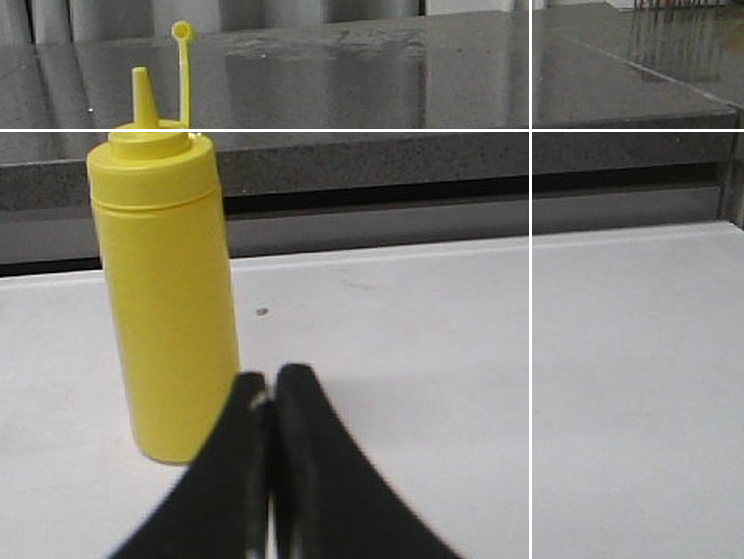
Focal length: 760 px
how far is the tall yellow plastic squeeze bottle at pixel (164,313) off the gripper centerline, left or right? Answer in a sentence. To line the gripper up with the tall yellow plastic squeeze bottle at pixel (164,313), it needs to move 5.3 cm to the left.
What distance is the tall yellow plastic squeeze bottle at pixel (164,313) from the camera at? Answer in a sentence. In this image, the depth of the tall yellow plastic squeeze bottle at pixel (164,313) is roughly 35.6 cm.
